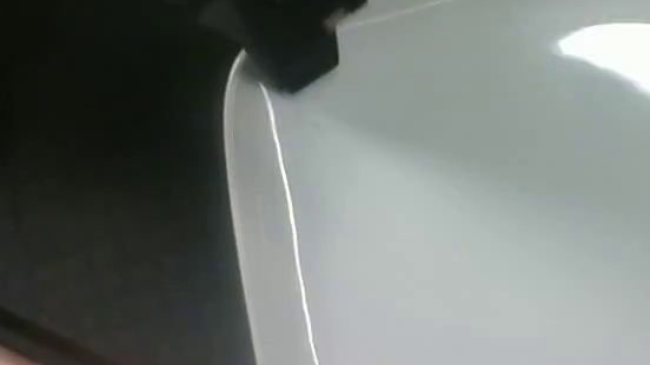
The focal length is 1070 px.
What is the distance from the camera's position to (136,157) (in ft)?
1.386

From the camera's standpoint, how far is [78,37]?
43.9cm

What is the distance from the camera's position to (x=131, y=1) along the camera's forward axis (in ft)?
1.445

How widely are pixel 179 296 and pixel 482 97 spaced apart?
0.135 meters

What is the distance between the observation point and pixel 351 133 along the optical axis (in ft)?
1.331

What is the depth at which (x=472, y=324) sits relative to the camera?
14.91 inches

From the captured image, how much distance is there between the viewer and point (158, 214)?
0.415m

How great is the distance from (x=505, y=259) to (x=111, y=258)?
0.147 metres

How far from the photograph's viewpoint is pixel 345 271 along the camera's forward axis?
389mm

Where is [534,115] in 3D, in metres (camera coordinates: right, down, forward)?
(0.079, -0.025, 0.397)

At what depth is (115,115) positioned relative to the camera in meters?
0.428

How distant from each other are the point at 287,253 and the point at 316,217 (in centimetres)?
1.7

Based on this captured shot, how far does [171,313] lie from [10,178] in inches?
3.29

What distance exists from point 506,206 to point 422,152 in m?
0.038

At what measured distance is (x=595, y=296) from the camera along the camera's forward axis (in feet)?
1.237

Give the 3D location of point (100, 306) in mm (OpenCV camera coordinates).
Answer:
(-81, 45, 408)

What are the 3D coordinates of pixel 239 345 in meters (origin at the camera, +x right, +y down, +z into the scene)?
(-0.030, 0.059, 0.399)

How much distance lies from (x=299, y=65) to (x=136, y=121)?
8.8 centimetres
